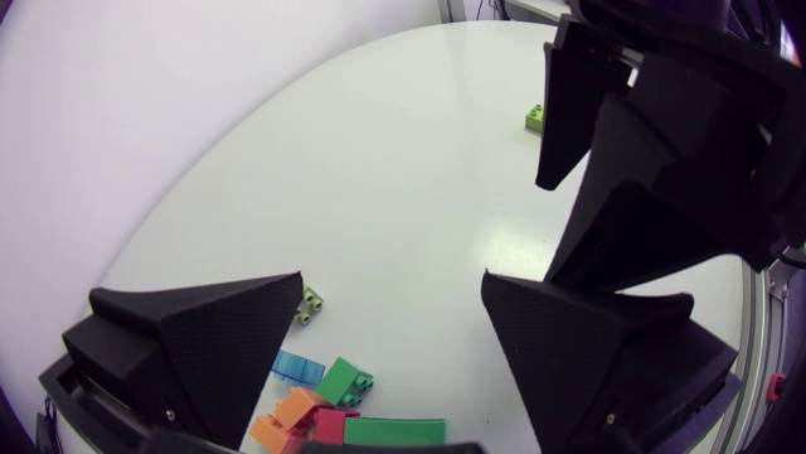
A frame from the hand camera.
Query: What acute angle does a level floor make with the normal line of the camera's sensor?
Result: approx. 53 deg
